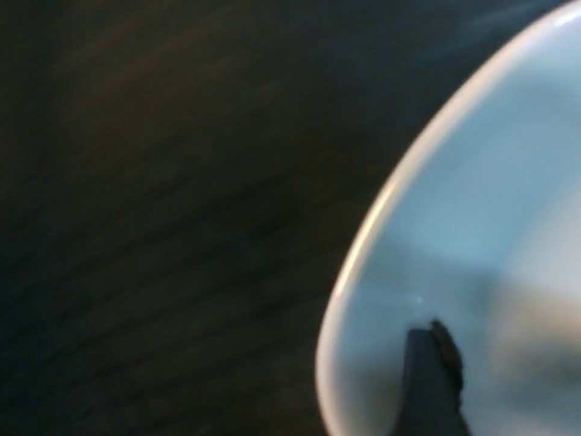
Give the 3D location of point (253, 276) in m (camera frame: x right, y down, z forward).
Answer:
(-0.012, 0.019, 0.177)

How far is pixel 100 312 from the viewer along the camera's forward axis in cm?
19.9

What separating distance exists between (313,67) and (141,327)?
105 millimetres

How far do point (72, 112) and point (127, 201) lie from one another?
0.115ft

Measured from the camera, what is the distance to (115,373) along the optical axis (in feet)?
0.66

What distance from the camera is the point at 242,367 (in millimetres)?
182

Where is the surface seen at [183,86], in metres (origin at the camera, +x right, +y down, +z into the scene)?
(-0.033, -0.041, 0.177)

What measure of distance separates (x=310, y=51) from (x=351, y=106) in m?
0.02

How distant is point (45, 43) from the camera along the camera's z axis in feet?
0.63

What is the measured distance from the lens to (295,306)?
17.3cm

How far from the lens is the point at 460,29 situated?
146 mm

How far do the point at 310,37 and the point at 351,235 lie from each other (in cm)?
5.9

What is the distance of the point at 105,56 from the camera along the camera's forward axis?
186mm

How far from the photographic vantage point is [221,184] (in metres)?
0.18

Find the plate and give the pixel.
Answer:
(546, 182)
